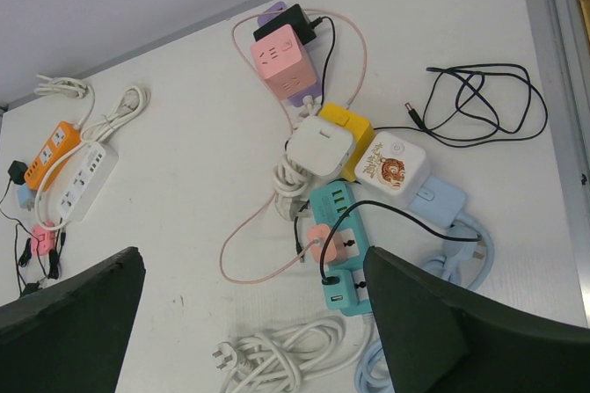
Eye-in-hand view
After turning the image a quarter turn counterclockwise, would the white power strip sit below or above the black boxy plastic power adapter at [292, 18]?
below
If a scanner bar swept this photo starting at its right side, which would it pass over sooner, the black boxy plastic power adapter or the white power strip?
the black boxy plastic power adapter
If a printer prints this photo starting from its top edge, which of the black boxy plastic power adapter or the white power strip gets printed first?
the black boxy plastic power adapter
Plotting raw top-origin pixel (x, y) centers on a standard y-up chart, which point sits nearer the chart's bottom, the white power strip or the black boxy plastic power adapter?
the black boxy plastic power adapter
